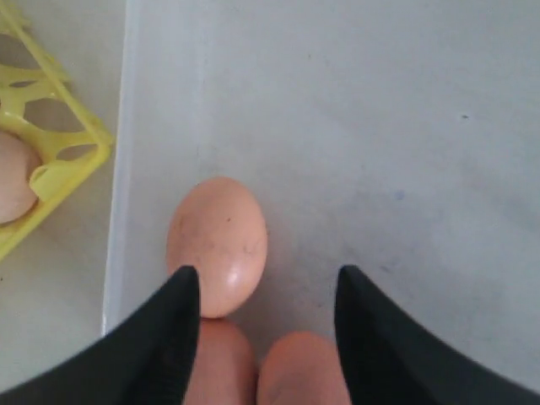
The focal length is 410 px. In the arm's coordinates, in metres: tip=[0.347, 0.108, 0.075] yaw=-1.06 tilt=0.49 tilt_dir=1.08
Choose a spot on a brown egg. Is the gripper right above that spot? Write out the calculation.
Brown egg: at (218, 236)
Where the gripper would land: (311, 261)
Error right in the picture ≈ -0.028 m
Error up in the picture ≈ 0.013 m
Picture right, in the arm's axes = (cos(yaw), sin(yaw)) = (cos(-1.06), sin(-1.06)) = (0.489, -0.872)
Picture up, in the arm's axes = (-sin(yaw), cos(yaw)) = (0.872, 0.489)
Move = error right * picture right + error up * picture up = -0.028 * (0.489, -0.872) + 0.013 * (0.872, 0.489) = (-0.002, 0.031) m
New position = tip + move = (0.347, 0.108) + (-0.002, 0.031) = (0.345, 0.139) m
Distance to move = sqrt((-0.002)^2 + 0.031^2) = 0.031 m
Lined up (within 0.02 m)? 0.031 >= 0.02, so no
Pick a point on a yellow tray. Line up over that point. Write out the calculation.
Yellow tray: at (61, 173)
Where the gripper would land: (311, 261)
Error right in the picture ≈ -0.113 m
Error up in the picture ≈ 0.039 m
Picture right, in the arm's axes = (cos(yaw), sin(yaw)) = (cos(-1.06), sin(-1.06)) = (0.489, -0.872)
Picture up, in the arm's axes = (-sin(yaw), cos(yaw)) = (0.872, 0.489)
Move = error right * picture right + error up * picture up = -0.113 * (0.489, -0.872) + 0.039 * (0.872, 0.489) = (-0.021, 0.118) m
New position = tip + move = (0.347, 0.108) + (-0.021, 0.118) = (0.326, 0.226) m
Distance to move = sqrt((-0.021)^2 + 0.118^2) = 0.120 m
Lined up before moving (within 0.02 m)? 0.120 >= 0.02, so no
